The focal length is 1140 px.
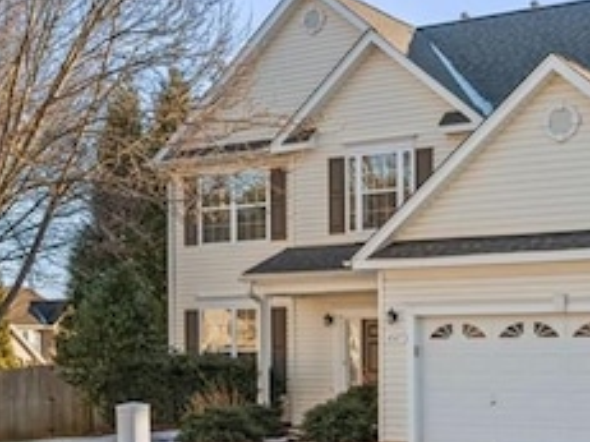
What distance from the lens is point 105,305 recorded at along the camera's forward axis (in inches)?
1059

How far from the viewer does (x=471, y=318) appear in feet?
57.1

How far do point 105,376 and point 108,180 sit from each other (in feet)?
32.4

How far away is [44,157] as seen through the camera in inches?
673

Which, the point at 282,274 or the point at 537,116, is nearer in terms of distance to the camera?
the point at 537,116

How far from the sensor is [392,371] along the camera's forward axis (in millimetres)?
18103

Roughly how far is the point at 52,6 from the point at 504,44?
35.0 ft

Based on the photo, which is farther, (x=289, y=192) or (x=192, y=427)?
(x=289, y=192)

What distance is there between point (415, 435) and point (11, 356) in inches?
1169

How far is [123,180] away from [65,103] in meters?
1.38

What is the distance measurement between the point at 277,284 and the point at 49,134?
19.8ft

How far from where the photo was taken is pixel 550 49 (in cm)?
2292

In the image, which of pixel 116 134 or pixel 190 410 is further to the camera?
pixel 190 410

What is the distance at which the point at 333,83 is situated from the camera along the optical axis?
22462mm

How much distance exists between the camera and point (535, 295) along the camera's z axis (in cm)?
1673

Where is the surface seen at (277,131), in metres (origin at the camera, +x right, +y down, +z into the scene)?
(-0.35, -1.84, 23.85)

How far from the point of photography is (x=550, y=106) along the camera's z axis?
17.1 metres

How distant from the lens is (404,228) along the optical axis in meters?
18.4

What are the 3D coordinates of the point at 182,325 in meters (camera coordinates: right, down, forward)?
(-2.42, 2.28, 24.94)

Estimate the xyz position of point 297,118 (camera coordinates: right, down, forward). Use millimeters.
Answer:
(70, -2008, 22777)

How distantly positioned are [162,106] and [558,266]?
6.76m
